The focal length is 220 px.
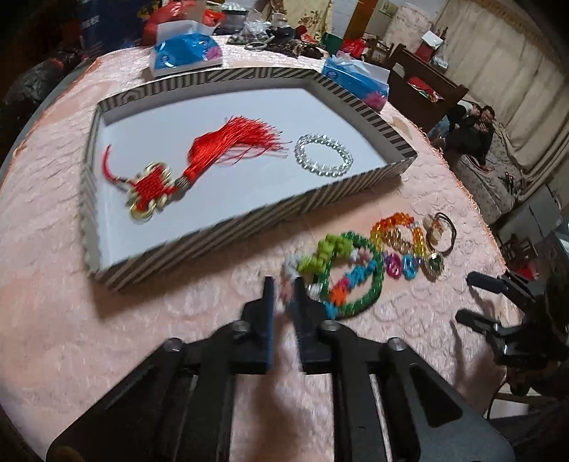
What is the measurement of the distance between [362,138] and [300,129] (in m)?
0.092

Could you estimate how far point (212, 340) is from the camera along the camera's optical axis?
71 millimetres

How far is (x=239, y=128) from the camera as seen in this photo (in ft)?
0.680

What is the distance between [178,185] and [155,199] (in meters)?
0.021

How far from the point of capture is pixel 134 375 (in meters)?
0.048

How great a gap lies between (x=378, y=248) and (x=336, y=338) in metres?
0.127

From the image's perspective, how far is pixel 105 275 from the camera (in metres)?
0.090

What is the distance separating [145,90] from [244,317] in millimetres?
275

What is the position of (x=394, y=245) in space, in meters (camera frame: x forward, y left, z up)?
(0.186, -0.106, -0.011)

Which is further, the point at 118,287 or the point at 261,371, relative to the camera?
the point at 118,287

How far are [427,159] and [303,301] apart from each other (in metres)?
0.357

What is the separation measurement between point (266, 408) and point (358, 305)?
96 millimetres

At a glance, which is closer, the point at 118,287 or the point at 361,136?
the point at 118,287

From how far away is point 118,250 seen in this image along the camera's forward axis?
12.6 centimetres

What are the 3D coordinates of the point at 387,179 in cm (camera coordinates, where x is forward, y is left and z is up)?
(23.3, -12.6, 6.3)

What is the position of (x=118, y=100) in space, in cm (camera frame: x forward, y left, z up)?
(17.1, 19.5, 15.9)

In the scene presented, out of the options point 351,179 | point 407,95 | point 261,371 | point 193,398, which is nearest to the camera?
point 193,398

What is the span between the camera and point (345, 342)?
0.069 metres

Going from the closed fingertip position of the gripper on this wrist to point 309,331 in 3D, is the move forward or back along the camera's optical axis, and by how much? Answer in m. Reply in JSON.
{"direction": "back", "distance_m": 0.050}

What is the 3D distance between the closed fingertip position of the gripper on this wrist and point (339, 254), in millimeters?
59

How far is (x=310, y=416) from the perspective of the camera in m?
0.104

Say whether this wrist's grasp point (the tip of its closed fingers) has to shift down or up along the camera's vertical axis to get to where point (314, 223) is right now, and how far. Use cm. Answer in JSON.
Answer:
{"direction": "up", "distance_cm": 4.3}

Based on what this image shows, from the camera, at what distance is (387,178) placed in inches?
8.76

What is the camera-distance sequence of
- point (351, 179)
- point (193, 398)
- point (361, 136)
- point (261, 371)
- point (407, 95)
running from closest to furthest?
1. point (193, 398)
2. point (261, 371)
3. point (351, 179)
4. point (361, 136)
5. point (407, 95)

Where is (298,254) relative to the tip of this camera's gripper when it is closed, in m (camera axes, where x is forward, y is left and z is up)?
(0.030, -0.013, 0.019)

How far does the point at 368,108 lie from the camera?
25.0 cm

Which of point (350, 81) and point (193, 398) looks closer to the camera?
point (193, 398)
